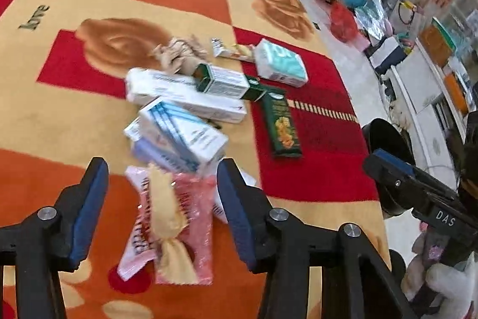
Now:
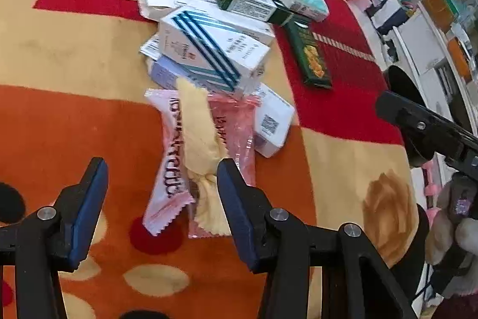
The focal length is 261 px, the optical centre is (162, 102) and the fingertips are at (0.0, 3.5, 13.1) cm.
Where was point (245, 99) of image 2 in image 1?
[206, 180]
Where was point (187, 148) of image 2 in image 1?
[153, 218]
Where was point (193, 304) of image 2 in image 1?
out of view
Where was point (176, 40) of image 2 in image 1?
[152, 129]
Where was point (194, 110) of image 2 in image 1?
[159, 191]
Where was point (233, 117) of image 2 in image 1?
[195, 192]
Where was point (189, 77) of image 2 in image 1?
[162, 157]
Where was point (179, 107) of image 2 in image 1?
[149, 187]
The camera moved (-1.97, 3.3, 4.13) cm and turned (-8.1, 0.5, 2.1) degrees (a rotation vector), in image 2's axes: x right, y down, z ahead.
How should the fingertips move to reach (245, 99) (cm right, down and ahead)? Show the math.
In image 1: (206, 180)
Lens distortion: small
Corrected for the turn = (206, 180) rotated by (8.1, -0.5, -2.1) degrees = (204, 140)
Shift in x = 204 - 245 = -41 px
Pixels from centre = 204 - 162 = 42 px
Depth = (focal length * move right - pixels from centre * move ahead) / shift = (261 * (-1.97) - 42 * 4.13) / (-41) = (-514.17 - 173.46) / (-41) = -687.63 / (-41) = 16.8 cm
Right of the camera ~ 5.6 cm
Down from the camera ~ -0.2 cm
Offset = (right, down, depth) - fingertips = (5.6, -0.2, 16.8) - (0.0, 3.5, 13.1) = (5.6, -3.7, 3.7) cm
Would the fingertips close on that exact spot? no
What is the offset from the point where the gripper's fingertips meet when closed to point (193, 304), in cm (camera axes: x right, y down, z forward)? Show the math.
In image 1: out of view, so can't triangulate
Depth by eye ~ 12.7 cm
Right of the camera ~ 2.0 cm
Down from the camera ~ 12.7 cm
Offset = (right, down, depth) - fingertips = (2.0, 12.7, 12.7) - (0.0, 3.5, 13.1) = (2.0, 9.2, -0.4) cm
Would the fingertips close on that exact spot? no
